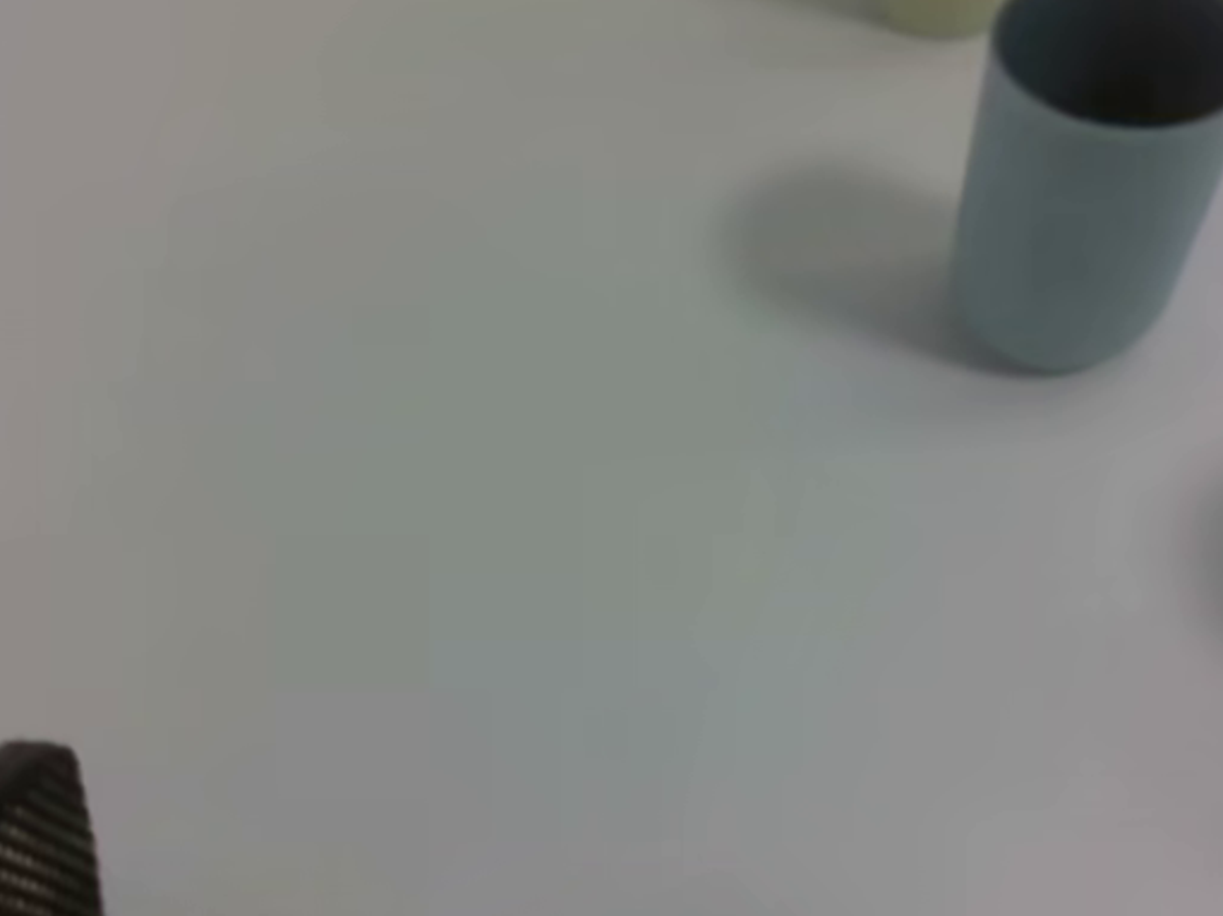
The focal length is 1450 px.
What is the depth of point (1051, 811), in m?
0.360
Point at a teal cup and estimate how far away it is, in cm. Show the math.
Pixel: (1128, 65)
Edge pixels: (979, 121), (1207, 210)
Size in pixels = √((1207 - 979)² + (210 - 121)²) = 245 px
True size ≈ 6.6 cm
Distance from the camera = focal length × true size / size in pixels = 1450 × 6.6 / 245 = 39.1 cm
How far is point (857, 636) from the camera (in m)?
0.395
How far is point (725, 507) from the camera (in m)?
0.425
